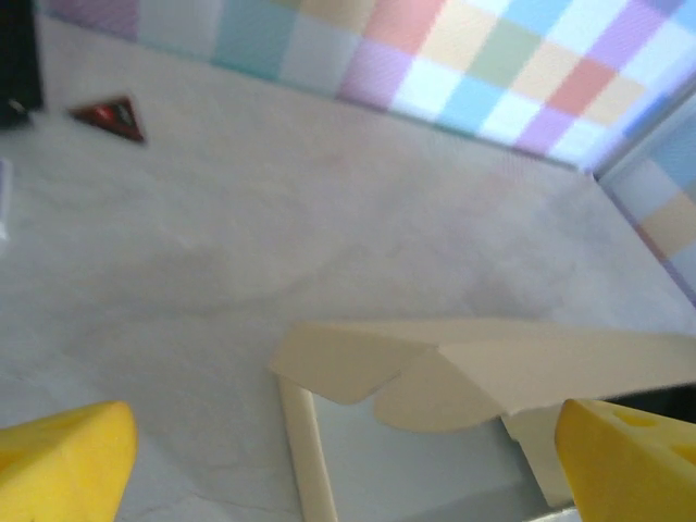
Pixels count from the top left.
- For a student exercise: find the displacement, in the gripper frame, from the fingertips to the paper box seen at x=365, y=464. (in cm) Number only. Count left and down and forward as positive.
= -2, 17, 13
